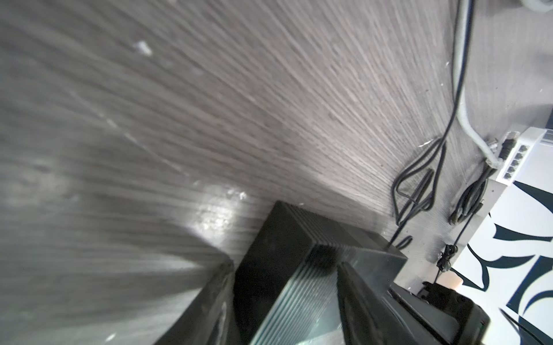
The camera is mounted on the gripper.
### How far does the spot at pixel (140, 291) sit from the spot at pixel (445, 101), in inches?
8.6 inches

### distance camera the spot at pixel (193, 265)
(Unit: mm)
84 millimetres

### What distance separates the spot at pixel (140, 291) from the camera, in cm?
7.6 centimetres

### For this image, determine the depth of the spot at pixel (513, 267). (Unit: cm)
56.0 centimetres

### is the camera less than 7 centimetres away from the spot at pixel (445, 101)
nope

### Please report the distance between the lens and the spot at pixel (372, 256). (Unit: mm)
116 millimetres

